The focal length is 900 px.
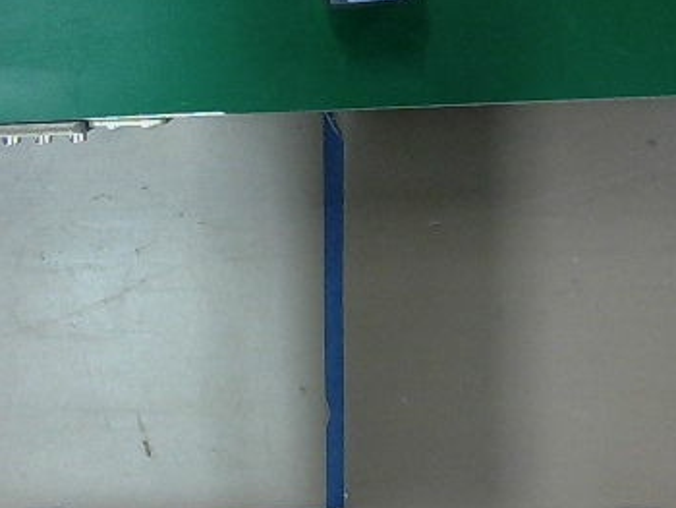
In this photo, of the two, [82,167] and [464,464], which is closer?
[82,167]

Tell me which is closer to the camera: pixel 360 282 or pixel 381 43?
pixel 381 43

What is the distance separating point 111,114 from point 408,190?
0.162m

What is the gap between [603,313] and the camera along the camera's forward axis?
19.06 inches

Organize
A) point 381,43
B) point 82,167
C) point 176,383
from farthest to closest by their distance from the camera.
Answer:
1. point 176,383
2. point 82,167
3. point 381,43

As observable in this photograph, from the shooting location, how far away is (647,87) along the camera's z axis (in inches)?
14.93

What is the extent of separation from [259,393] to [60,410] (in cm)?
10.8

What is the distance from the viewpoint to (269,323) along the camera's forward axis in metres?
0.474

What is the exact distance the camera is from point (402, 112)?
44.9cm

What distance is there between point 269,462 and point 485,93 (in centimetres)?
23.9

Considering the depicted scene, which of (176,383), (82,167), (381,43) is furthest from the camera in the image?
(176,383)

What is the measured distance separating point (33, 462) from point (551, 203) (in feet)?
1.015

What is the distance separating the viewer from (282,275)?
0.467m

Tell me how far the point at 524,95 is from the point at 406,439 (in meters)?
0.210

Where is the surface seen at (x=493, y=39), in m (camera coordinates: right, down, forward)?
(0.064, -0.088, 0.369)

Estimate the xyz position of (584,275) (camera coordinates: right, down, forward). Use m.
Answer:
(0.128, 0.011, 0.478)

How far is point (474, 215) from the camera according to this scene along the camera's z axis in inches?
18.32

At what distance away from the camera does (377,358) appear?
1.584 feet

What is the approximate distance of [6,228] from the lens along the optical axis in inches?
17.74

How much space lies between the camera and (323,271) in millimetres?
468

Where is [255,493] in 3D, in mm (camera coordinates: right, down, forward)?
(-46, 132, 499)

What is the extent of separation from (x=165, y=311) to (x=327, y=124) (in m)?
0.130

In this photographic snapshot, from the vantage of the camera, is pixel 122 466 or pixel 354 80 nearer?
pixel 354 80
